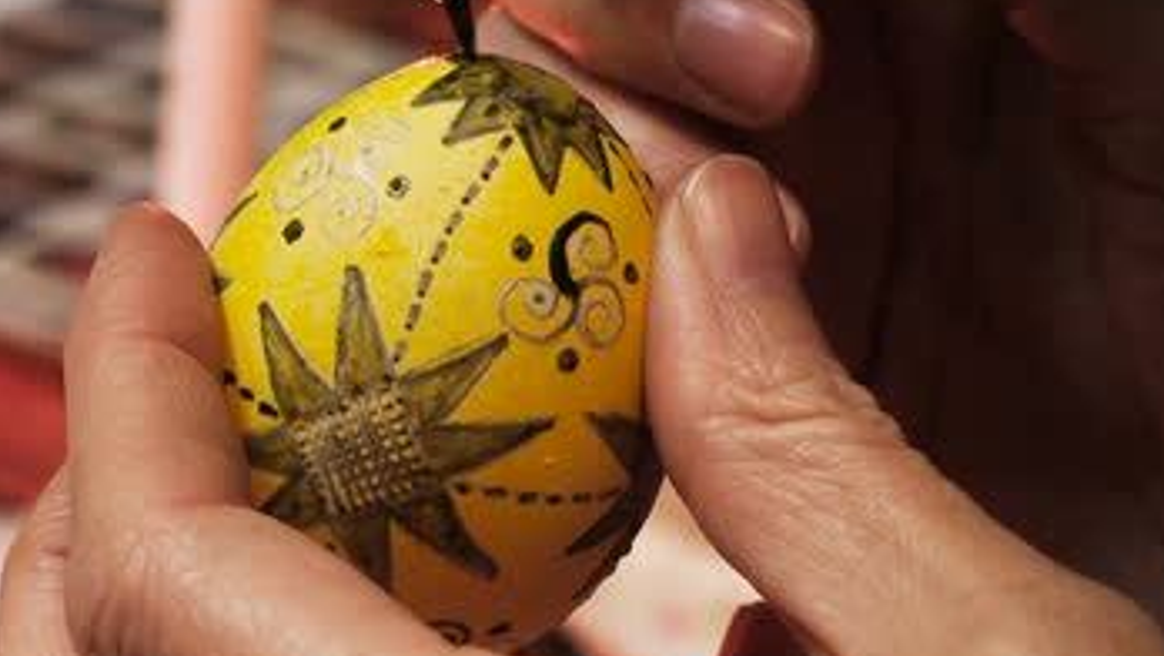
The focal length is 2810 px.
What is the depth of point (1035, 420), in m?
0.35
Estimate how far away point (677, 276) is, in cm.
25.4
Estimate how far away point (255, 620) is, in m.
0.23
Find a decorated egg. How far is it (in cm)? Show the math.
Location: (449, 339)
Opposite edges: (416, 65), (483, 640)
Size in the image = √((483 - 416)² + (640 - 65)²) = 579 px
Real size ≈ 5.3 cm
Distance = focal length · real size / size in the image = 2810 · 5.3 / 579 = 25.7 cm
